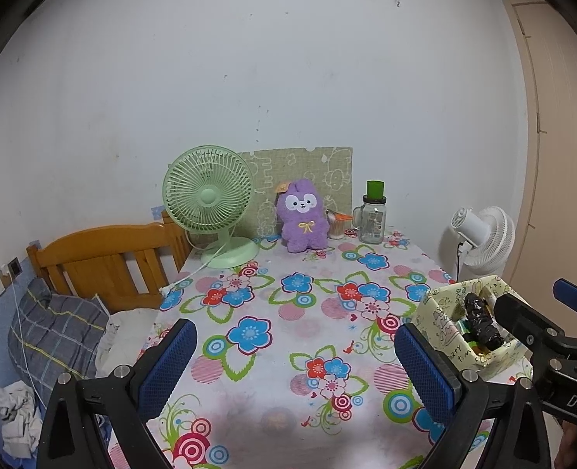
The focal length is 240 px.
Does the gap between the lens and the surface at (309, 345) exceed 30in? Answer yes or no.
no
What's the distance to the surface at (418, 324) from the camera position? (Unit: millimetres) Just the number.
329
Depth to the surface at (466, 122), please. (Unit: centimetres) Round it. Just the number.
71
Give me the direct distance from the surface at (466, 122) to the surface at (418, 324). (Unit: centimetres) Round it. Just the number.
91
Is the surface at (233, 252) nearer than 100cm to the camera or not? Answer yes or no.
yes
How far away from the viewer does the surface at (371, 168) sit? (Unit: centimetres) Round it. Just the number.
77
